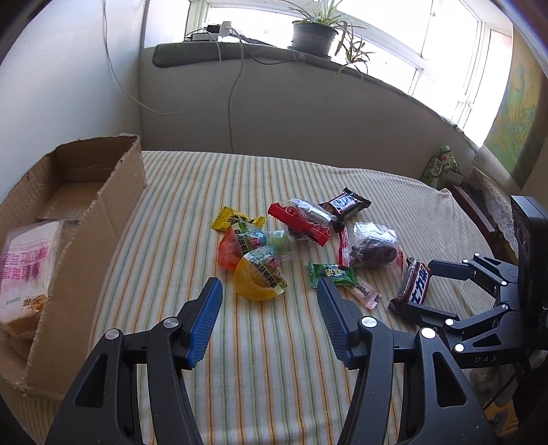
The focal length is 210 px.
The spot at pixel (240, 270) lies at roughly 15.2 centimeters from the camera.
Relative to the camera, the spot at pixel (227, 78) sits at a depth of 46.7 centimeters.
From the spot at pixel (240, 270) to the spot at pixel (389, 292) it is 14.6 centimeters.
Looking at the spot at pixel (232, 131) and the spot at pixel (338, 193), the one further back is the spot at pixel (232, 131).
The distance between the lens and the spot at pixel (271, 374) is 11.4 centimeters.
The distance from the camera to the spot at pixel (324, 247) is 20.4 centimeters.
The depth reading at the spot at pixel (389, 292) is 17.7 centimeters.
